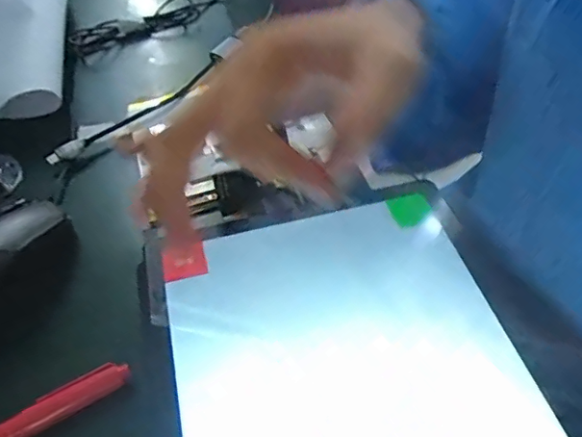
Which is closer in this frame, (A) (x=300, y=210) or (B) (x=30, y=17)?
(A) (x=300, y=210)

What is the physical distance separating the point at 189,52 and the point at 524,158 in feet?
1.258

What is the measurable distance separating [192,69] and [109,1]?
14.6 centimetres

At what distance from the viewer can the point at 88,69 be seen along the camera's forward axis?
17.79 inches

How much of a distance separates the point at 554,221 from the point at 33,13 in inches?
19.93

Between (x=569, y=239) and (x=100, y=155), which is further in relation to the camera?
(x=100, y=155)

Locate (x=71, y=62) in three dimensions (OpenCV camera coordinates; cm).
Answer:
(-17.8, -12.7, 44.2)

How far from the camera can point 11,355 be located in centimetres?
27.7

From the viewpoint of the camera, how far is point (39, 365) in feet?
0.930

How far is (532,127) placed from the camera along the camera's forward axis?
228 mm

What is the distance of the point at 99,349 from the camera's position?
0.295 m

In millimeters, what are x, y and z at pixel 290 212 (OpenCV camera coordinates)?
(0, -3, 271)

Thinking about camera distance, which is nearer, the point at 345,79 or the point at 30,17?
the point at 345,79

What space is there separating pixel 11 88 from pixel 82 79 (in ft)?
1.019

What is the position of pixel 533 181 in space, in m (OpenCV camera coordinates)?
(0.103, -0.016, 0.231)

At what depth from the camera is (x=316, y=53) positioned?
0.653 feet

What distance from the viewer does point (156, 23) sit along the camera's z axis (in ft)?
1.572

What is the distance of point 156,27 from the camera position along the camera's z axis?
0.482m

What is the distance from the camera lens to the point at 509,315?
0.230m

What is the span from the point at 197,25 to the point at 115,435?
0.380 meters

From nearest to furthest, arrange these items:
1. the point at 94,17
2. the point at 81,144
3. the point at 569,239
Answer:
the point at 569,239, the point at 81,144, the point at 94,17

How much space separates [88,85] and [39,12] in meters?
0.149

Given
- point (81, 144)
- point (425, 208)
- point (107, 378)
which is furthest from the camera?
point (81, 144)
